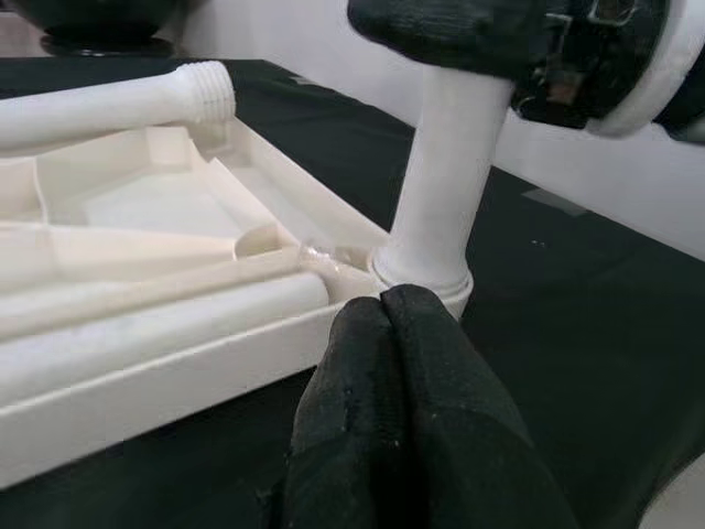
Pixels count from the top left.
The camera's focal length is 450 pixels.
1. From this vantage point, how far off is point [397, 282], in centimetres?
21.4cm
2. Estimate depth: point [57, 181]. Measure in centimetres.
30.1cm
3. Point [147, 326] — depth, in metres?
0.189m
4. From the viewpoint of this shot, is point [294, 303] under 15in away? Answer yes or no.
yes
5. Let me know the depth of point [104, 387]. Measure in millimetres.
161mm
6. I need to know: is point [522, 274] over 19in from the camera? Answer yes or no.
no
